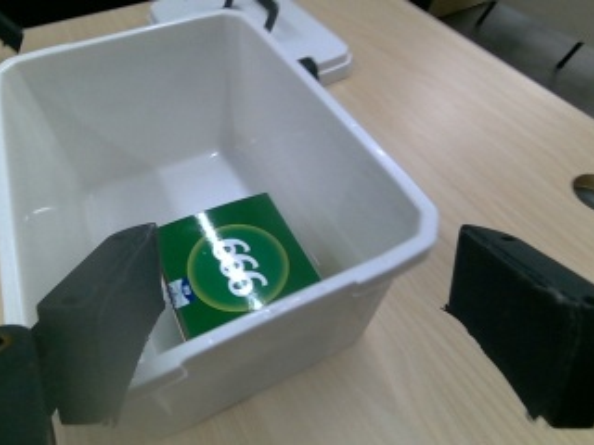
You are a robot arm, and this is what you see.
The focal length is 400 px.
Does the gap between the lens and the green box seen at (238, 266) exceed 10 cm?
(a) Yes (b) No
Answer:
a
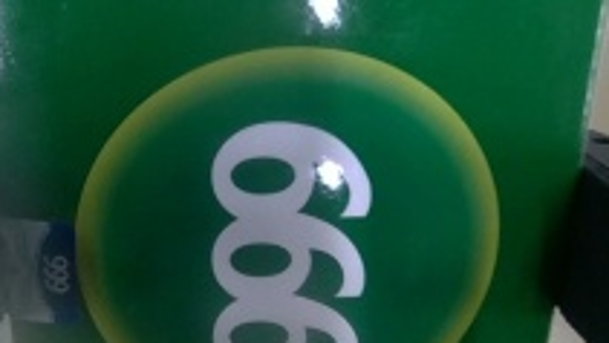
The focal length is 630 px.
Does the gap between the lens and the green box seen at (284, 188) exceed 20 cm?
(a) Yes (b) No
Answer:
b
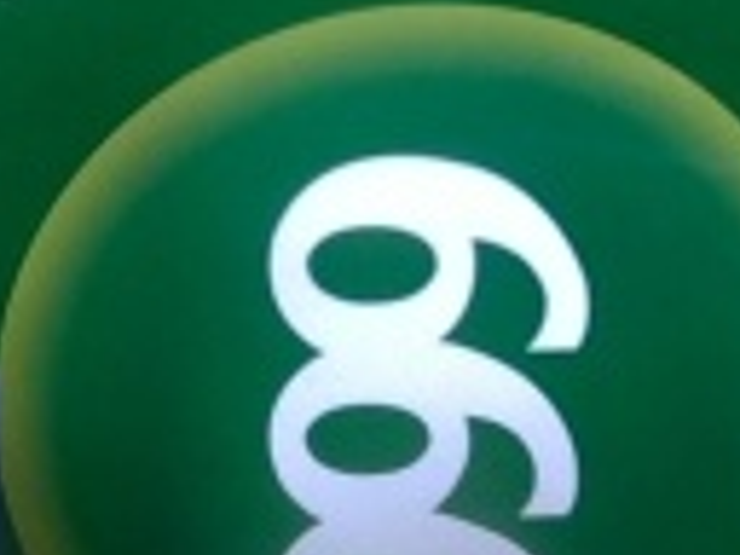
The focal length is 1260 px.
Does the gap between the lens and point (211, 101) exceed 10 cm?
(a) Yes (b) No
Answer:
b
